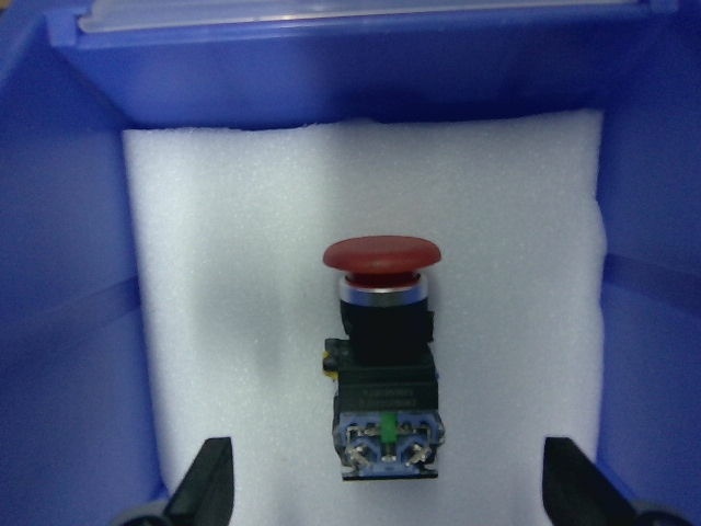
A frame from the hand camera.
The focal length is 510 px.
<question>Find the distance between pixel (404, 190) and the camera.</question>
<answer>7.2 inches.</answer>
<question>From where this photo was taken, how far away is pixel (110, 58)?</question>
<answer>5.7 inches.</answer>
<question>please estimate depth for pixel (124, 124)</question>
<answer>6.9 inches.</answer>
